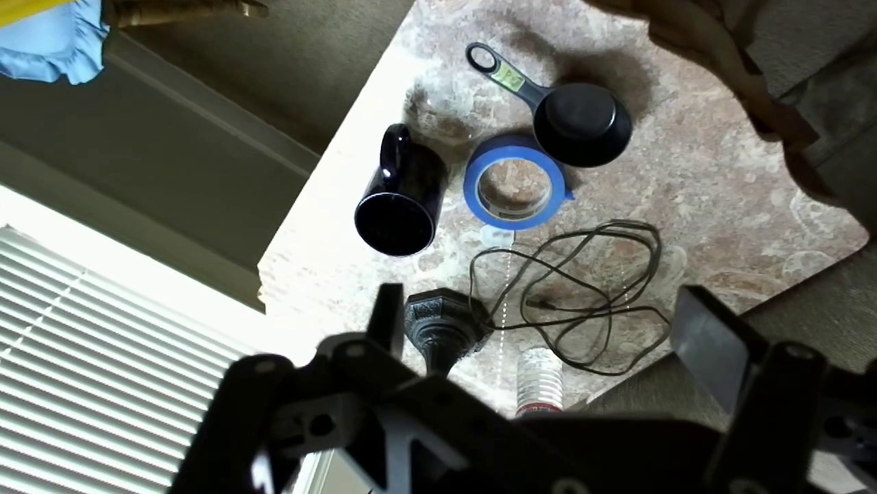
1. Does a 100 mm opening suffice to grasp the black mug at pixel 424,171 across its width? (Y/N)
Y
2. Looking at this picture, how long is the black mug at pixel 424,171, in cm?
Around 12.3 cm, longest side.
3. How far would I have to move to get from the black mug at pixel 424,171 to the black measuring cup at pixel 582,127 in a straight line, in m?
I get 0.163 m.
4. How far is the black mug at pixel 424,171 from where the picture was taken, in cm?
About 51.4 cm.
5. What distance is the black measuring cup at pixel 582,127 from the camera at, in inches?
Depth: 19.6 in.
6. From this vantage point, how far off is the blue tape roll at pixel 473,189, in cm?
I'd say 53.8 cm.
